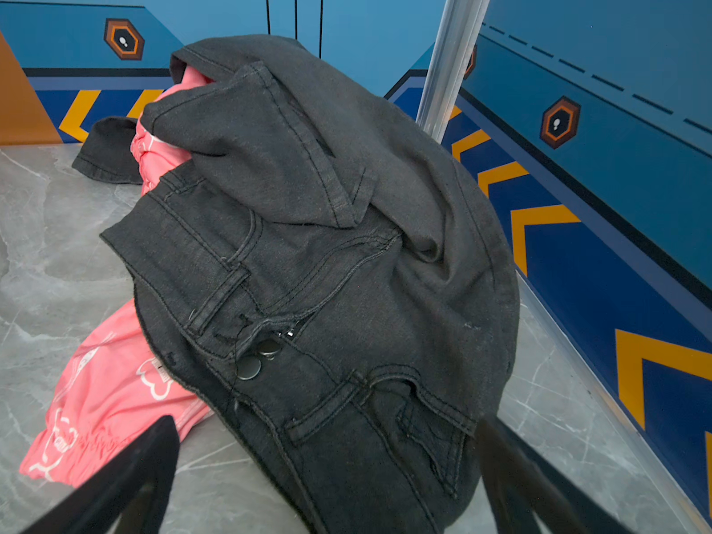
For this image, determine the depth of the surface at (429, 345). 22.2 cm
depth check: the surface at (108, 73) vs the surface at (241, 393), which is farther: the surface at (108, 73)
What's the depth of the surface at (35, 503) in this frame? 16.0 cm
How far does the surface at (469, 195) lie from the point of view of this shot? 29.3 cm
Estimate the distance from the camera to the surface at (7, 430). 17.7 cm
